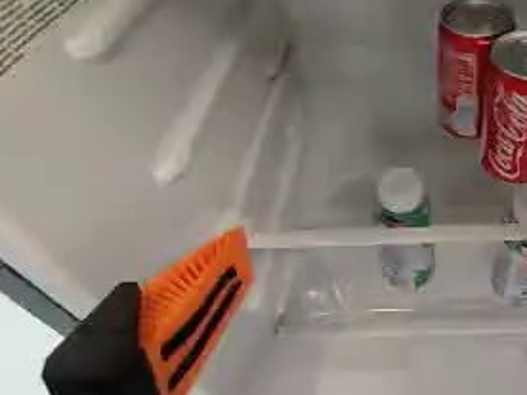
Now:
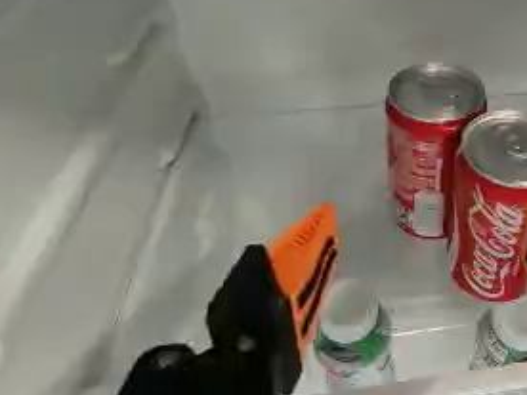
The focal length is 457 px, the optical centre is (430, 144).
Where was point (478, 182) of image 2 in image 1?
[500, 77]
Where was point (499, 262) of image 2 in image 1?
[515, 145]
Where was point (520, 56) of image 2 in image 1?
out of view
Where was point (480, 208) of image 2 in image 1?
[501, 98]
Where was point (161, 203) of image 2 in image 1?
[267, 103]
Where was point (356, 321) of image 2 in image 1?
[407, 193]
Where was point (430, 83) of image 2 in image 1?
[473, 10]
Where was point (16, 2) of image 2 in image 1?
out of view
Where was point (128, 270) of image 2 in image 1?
[248, 142]
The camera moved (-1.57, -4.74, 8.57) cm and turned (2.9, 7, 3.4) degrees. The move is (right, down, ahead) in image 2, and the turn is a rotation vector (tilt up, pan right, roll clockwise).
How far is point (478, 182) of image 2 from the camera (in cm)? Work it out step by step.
Same point in image 1: (500, 77)
Lens distortion: small
Without the rotation = (500, 77) rotated by (-2.9, -7, -3.4) degrees = (440, 99)
Shift in y = 99 − 182 = -83 px
Pixels from centre = 99 − 144 = -45 px
Depth = (focal length × move down − pixels from centre × move ahead) / shift = (457 × (-4.74) − (-45) × 8.57) / (-83) = (-2166.18 − (-385.65)) / (-83) = -1780.53 / (-83) = 21.5 cm
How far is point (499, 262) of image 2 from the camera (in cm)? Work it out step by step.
Same point in image 1: (515, 145)
Lens distortion: small
Without the rotation = (515, 145) rotated by (-2.9, -7, -3.4) degrees = (459, 165)
Shift in y = 165 − 262 = -97 px
Pixels from centre = 165 − 144 = 21 px
Depth = (focal length × move down − pixels from centre × move ahead) / shift = (457 × (-4.74) − 21 × 8.57) / (-97) = (-2166.18 − 179.97) / (-97) = -2346.15 / (-97) = 24.2 cm
